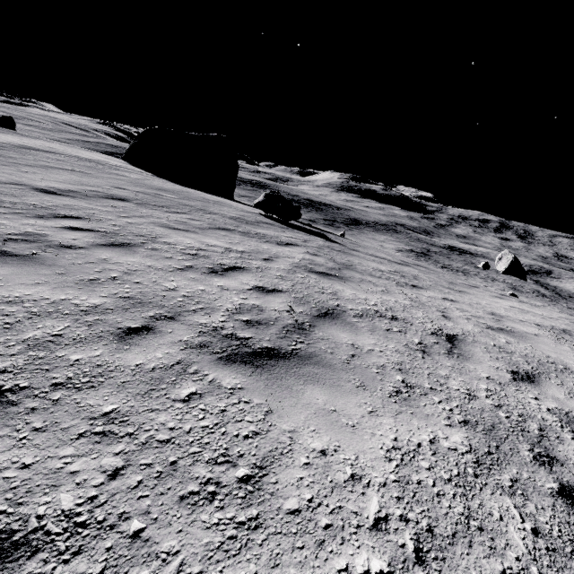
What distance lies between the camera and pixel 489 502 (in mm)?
2068

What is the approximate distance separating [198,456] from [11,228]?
5690 millimetres

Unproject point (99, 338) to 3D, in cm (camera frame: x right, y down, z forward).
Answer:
(-185, 51, 283)

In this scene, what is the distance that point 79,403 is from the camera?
2113mm

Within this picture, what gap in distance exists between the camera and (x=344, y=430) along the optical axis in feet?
7.98

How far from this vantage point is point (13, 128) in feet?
130

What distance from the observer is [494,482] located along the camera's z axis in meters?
2.26

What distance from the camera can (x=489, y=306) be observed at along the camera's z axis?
878 centimetres

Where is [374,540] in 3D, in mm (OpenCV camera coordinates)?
(508, 1473, 1668)

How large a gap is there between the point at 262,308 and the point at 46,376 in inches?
100

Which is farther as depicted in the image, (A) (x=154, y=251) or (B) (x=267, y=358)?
(A) (x=154, y=251)

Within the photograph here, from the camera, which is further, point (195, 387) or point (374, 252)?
point (374, 252)

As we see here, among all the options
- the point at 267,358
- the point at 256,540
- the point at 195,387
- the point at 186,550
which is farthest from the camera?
the point at 267,358

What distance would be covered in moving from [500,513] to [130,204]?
11178mm

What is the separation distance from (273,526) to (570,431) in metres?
3.53

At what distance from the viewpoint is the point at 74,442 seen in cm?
184

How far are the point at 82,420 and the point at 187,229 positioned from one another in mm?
6690

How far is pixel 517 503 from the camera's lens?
211 cm

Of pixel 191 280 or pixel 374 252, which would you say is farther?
pixel 374 252

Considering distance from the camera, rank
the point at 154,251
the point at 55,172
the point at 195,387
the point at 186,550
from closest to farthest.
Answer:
the point at 186,550
the point at 195,387
the point at 154,251
the point at 55,172

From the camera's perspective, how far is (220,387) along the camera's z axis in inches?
102

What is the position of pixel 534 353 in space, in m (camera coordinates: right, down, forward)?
(4.45, 1.20, 5.17)

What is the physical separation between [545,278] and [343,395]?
101m
